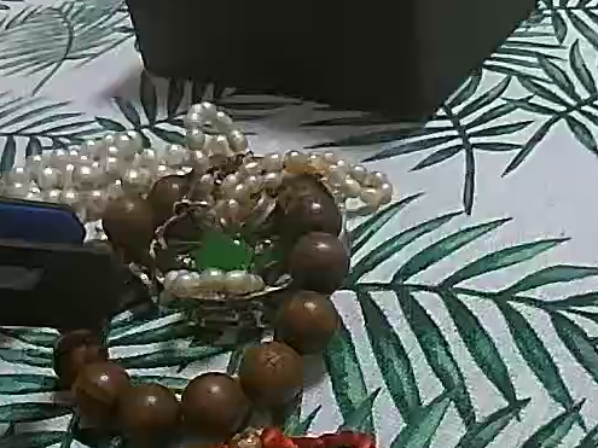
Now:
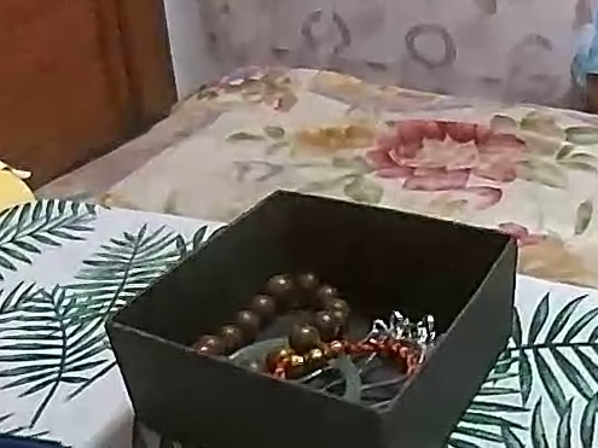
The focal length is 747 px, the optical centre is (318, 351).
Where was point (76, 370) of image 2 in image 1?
[84, 49]
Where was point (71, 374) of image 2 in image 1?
[78, 53]
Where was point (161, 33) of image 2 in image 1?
out of view
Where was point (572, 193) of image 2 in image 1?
hidden
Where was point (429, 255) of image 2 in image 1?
out of view
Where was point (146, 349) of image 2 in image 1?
out of view
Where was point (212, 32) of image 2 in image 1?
out of view
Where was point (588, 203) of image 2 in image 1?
out of view
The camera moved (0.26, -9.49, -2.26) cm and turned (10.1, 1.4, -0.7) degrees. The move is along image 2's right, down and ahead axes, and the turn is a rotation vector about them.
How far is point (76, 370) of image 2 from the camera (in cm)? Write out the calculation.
Match in image 1: (84, 49)
Lens distortion: too large to triangulate
Depth by eye ≈ 36.1 cm
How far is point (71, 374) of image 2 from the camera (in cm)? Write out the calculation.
Match in image 1: (78, 53)
Lens distortion: too large to triangulate
Depth by eye ≈ 35.9 cm
